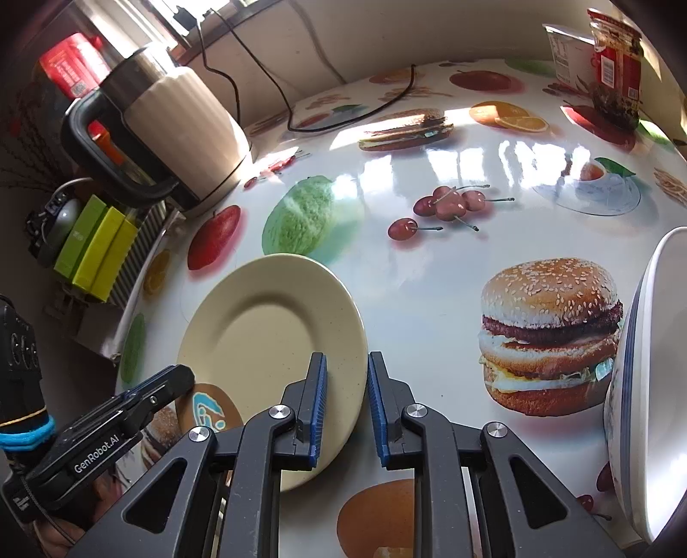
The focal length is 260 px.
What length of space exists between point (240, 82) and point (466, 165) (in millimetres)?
452

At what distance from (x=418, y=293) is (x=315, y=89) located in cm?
44.7

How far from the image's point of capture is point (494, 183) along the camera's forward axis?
0.486 feet

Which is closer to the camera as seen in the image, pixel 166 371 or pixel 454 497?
pixel 454 497

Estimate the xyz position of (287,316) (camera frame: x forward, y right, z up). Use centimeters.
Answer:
(15.1, -3.2, -1.4)

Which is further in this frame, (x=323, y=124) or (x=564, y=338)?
(x=323, y=124)

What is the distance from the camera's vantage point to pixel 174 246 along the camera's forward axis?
297mm

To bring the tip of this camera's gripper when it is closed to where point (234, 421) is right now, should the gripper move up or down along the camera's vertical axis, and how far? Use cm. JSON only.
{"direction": "down", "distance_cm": 4.2}

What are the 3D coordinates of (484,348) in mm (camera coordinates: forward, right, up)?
(112, 68, -27)

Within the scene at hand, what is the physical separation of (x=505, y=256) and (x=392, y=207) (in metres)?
0.08

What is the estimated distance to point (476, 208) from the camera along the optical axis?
0.478 feet

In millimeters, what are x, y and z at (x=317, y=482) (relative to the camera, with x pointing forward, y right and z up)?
(112, -13, -100)

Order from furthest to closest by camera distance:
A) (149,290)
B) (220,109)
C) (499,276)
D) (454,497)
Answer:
1. (149,290)
2. (220,109)
3. (499,276)
4. (454,497)

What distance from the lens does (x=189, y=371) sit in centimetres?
15.2

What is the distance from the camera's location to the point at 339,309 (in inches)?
5.18

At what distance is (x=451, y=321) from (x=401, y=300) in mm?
30

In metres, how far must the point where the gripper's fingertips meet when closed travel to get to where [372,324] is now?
0.03

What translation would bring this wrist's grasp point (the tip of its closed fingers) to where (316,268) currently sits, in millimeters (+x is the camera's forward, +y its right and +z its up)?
(17, -16, 49)

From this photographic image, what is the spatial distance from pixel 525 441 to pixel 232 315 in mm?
187

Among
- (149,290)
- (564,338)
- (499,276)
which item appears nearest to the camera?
(564,338)

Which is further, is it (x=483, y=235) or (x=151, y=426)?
(x=151, y=426)

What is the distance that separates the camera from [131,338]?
25.7cm

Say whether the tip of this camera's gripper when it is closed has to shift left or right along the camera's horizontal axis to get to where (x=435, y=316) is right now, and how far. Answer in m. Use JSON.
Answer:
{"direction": "right", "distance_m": 0.046}

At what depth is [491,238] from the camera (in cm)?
13.4

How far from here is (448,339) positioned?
0.12 m

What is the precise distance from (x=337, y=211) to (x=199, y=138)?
0.20 m

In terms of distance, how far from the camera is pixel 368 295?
0.15m
